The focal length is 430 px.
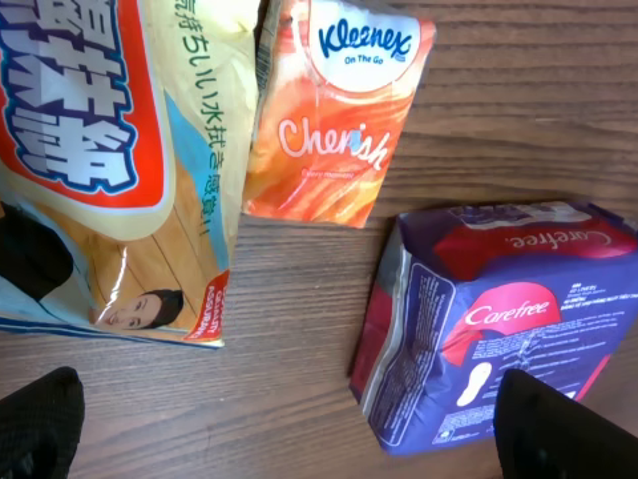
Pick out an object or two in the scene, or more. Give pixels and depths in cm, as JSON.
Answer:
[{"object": "orange tissue pack", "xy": [340, 113], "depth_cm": 13.8}, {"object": "shiny snack bag", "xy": [83, 159], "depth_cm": 8.9}]

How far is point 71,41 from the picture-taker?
8.3 centimetres

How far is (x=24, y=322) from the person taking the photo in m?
0.116

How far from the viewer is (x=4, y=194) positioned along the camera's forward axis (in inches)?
4.25

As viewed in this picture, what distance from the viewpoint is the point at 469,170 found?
210mm

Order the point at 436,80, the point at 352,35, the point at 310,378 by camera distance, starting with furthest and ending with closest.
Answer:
the point at 310,378 > the point at 436,80 > the point at 352,35

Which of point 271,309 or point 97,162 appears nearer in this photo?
point 97,162

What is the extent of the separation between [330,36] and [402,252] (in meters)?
0.097

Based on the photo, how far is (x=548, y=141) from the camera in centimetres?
21.8

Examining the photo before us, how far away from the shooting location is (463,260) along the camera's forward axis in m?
0.176

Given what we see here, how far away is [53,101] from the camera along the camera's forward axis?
0.082 meters

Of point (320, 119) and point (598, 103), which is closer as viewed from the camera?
point (320, 119)

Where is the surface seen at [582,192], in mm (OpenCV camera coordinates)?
(143, -26, 247)

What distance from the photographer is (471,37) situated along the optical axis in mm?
174

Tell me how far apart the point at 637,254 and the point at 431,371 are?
0.330 feet

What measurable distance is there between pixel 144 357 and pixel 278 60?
0.150 m

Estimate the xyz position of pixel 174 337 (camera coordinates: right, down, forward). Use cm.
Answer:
(-4.7, 3.2, 13.8)

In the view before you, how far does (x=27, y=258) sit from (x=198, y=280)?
1.79 inches
